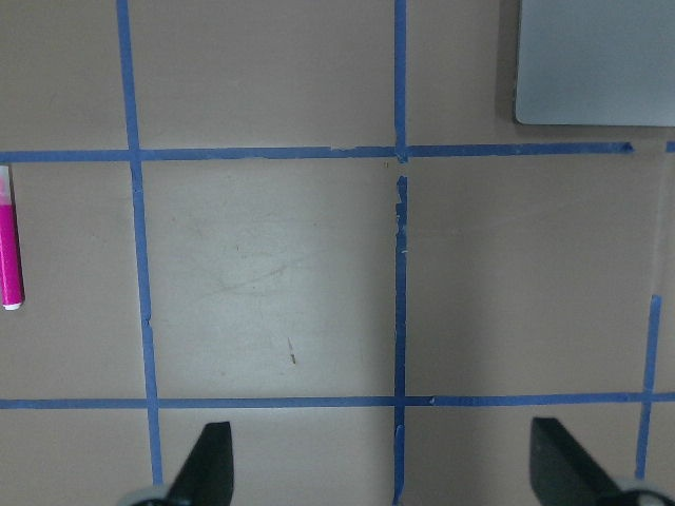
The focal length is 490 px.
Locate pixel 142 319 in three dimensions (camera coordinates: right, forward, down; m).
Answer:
(-0.190, 0.464, 0.065)

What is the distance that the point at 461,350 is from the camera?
46.9cm

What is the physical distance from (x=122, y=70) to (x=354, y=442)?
0.41 metres

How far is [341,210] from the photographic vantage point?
1.463 ft

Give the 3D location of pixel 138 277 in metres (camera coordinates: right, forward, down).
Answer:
(-0.191, 0.457, 0.024)

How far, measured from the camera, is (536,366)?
47.2 cm

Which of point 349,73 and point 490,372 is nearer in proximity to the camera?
point 349,73

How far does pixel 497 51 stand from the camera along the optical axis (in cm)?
42.2

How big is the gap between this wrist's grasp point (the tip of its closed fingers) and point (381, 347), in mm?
310

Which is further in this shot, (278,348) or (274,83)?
(278,348)

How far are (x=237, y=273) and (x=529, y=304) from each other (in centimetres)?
27.7

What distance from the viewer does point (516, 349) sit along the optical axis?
469 mm

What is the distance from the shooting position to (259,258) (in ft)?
1.49

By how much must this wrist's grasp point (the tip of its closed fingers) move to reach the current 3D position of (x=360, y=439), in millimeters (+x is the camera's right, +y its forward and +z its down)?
(6, 324, 127)

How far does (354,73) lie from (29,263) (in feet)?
1.14

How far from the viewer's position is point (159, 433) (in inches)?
19.05

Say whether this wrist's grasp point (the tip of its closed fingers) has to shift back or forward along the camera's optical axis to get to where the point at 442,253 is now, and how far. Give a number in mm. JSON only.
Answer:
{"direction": "forward", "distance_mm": 292}

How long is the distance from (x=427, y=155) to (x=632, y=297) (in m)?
0.24

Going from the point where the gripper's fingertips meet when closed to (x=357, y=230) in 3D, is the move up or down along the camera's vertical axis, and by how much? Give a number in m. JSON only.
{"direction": "up", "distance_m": 0.079}

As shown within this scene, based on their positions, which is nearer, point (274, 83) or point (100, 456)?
point (274, 83)

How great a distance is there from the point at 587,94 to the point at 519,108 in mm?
60

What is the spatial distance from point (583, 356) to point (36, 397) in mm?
535

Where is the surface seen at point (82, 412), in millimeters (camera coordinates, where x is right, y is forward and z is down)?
(-256, 480, 159)

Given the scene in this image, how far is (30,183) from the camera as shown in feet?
1.45

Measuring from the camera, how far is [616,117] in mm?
427
